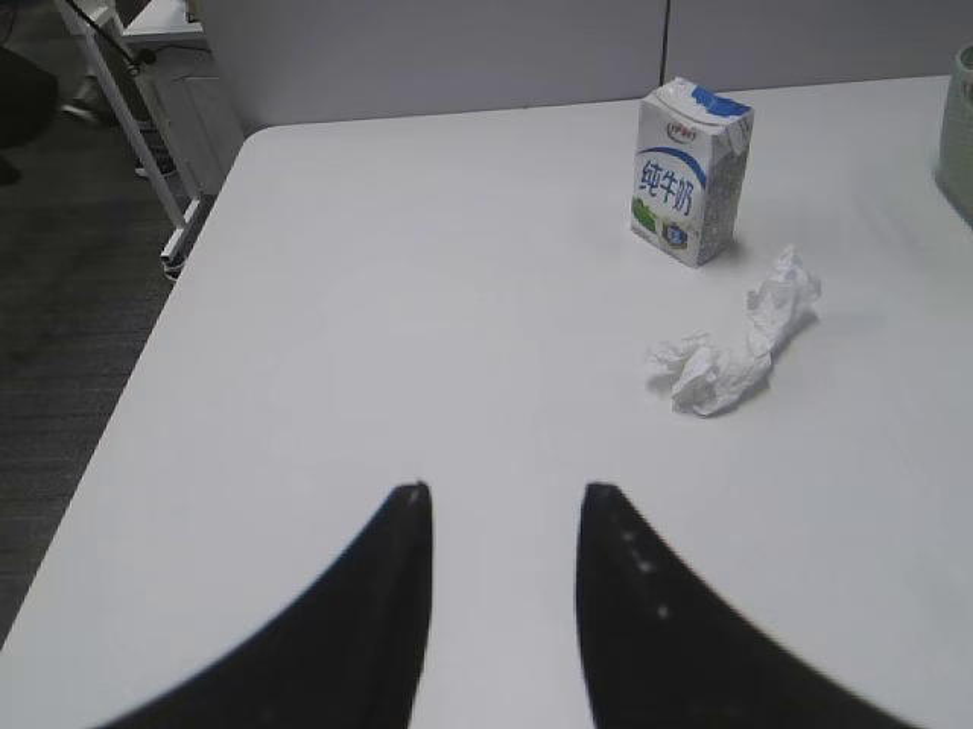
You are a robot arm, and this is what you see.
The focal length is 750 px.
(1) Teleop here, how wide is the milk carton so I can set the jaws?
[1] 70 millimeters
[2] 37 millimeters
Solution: 1
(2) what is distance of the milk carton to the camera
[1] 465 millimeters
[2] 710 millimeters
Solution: 1
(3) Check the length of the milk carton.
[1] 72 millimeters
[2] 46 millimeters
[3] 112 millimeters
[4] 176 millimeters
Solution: 3
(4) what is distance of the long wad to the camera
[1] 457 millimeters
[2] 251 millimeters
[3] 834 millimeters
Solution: 1
